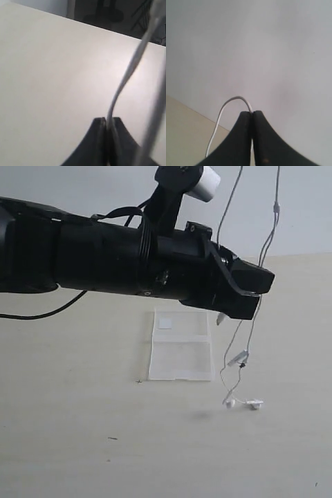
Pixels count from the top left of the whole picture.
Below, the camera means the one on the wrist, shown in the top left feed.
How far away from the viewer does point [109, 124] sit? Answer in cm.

Maybe 10.5 centimetres.

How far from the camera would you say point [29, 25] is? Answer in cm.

68.8 centimetres from the camera.

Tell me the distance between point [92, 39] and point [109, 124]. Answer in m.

About 0.586 metres, straight-line.

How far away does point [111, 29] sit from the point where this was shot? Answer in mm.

Point [111, 29] sits about 2137 millimetres away.

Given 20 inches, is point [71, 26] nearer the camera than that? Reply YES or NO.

NO

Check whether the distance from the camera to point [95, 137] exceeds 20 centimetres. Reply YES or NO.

NO

